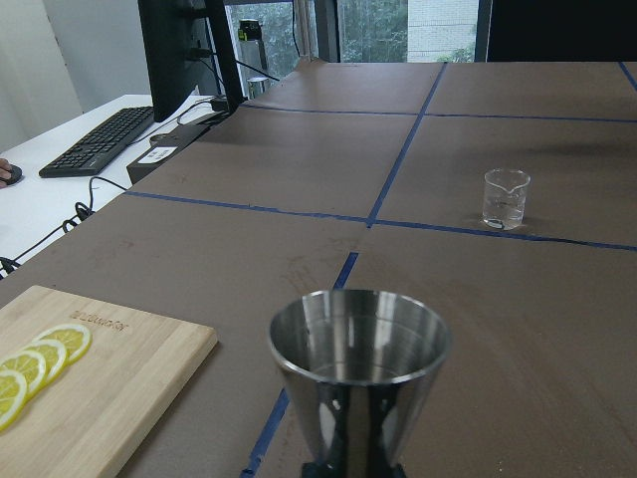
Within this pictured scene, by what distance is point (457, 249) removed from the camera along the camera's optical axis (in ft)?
1.727

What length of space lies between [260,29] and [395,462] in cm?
130.2

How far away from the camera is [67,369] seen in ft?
1.313

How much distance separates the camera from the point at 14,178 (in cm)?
105.3

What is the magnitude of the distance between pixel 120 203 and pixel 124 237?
0.106 m

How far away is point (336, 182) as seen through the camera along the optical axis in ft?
2.262

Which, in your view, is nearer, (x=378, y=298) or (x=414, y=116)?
(x=378, y=298)

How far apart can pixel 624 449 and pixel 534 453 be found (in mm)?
61

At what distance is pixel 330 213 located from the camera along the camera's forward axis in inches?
24.27

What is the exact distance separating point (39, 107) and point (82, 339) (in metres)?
2.185

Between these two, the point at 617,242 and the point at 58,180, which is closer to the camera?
the point at 617,242

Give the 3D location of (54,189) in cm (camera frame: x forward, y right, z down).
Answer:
(99.8, -57.2, -11.2)

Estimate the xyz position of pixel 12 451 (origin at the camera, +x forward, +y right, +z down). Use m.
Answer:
(0.337, -0.225, 0.154)

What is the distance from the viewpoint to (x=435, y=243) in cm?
54.0

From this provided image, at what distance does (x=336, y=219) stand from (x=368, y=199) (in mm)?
64

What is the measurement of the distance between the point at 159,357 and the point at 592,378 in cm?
35.8

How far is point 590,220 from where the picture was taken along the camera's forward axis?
1.801 ft

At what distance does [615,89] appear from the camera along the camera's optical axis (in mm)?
925

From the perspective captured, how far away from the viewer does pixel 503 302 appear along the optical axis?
44.7 cm

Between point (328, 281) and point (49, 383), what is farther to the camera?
point (328, 281)

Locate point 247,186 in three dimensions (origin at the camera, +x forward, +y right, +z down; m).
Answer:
(0.705, -0.109, -0.084)

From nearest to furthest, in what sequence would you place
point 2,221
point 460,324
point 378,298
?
1. point 378,298
2. point 460,324
3. point 2,221

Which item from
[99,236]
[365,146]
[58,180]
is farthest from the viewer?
[58,180]
